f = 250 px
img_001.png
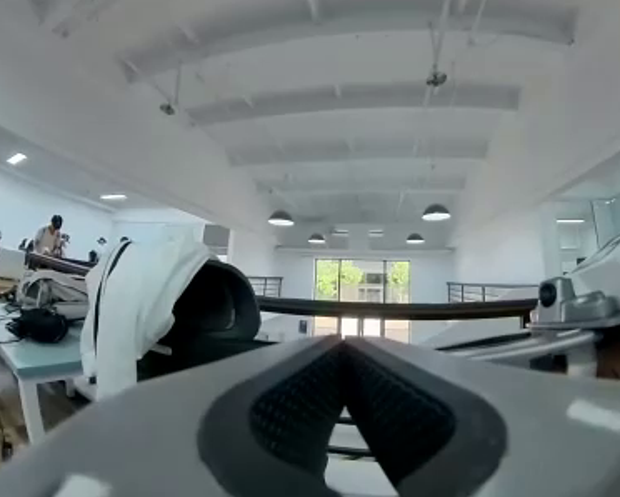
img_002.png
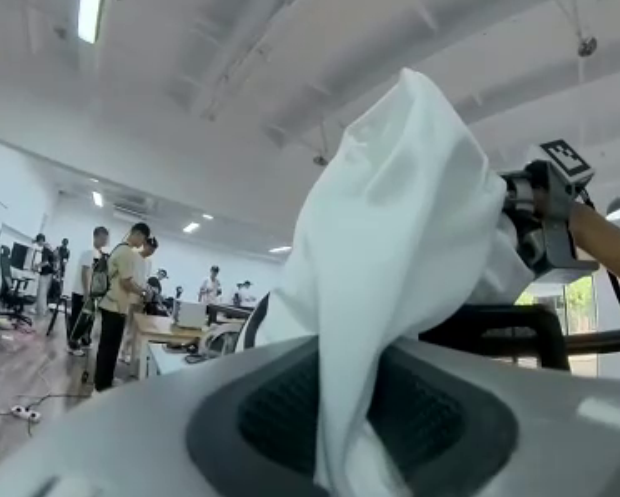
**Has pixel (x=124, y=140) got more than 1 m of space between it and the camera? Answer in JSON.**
{"result": true}

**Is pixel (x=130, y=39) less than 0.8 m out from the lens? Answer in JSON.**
{"result": false}

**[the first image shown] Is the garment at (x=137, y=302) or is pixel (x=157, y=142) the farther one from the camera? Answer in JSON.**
{"result": "pixel (x=157, y=142)"}

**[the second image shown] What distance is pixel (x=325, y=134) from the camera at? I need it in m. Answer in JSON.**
{"result_m": 3.45}

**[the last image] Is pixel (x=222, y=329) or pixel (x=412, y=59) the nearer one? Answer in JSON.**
{"result": "pixel (x=222, y=329)"}

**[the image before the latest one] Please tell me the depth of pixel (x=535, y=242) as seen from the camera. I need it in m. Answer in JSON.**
{"result_m": 3.27}

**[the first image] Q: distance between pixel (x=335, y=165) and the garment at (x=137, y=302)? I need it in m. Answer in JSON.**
{"result_m": 5.02}

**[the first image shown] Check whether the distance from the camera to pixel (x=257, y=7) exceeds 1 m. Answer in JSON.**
{"result": true}

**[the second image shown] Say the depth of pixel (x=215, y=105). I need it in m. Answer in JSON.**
{"result_m": 2.79}

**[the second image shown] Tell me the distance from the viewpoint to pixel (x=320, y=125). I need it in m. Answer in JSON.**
{"result_m": 3.17}

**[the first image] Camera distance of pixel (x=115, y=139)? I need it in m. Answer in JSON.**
{"result_m": 2.94}

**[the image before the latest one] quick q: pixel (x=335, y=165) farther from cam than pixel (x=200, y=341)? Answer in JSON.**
{"result": true}

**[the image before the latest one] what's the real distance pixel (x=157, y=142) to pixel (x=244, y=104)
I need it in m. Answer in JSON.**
{"result_m": 1.55}

